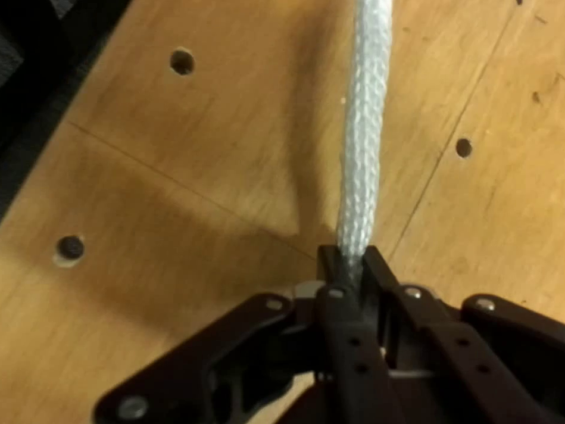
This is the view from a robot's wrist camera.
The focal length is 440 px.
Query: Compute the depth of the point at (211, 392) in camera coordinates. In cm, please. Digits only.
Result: 9.2
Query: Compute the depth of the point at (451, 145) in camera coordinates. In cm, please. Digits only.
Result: 20.6
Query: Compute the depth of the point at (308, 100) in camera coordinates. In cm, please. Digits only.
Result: 18.3
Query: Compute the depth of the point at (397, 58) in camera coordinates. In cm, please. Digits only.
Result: 19.5
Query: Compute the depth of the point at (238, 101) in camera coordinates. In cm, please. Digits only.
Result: 17.4
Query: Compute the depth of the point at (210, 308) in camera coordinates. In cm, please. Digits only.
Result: 17.3
